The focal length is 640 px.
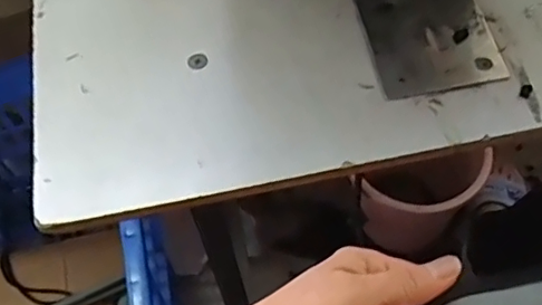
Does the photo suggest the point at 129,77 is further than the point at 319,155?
Yes

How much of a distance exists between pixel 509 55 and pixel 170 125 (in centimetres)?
25.7

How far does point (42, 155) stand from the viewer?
0.46 m

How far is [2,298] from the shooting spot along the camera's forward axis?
43.22 inches

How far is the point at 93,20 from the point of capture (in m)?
0.53

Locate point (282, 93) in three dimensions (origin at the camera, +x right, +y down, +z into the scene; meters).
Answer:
(0.009, -0.043, 0.470)

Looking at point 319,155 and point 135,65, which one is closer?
point 319,155

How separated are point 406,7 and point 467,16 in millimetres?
48

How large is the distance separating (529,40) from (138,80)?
11.83 inches

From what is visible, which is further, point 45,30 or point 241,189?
point 45,30

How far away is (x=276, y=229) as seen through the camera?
113.8 centimetres

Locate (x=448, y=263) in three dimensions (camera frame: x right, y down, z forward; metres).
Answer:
(0.092, 0.057, 0.320)

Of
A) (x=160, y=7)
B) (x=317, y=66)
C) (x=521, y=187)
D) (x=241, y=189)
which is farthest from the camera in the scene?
(x=521, y=187)

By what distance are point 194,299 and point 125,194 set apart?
687 millimetres

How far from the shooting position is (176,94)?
48.3 cm

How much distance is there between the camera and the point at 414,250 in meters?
1.10

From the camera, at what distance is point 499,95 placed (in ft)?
1.49

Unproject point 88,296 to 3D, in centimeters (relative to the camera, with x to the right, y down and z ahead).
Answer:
(-30.5, 24.3, 108.2)

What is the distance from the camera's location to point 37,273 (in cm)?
111.1

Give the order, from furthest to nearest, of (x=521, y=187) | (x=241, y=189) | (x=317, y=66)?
(x=521, y=187) → (x=317, y=66) → (x=241, y=189)

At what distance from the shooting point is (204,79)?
0.49 m

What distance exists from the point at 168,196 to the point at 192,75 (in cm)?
10.5

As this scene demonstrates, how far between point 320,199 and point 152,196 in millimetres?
686
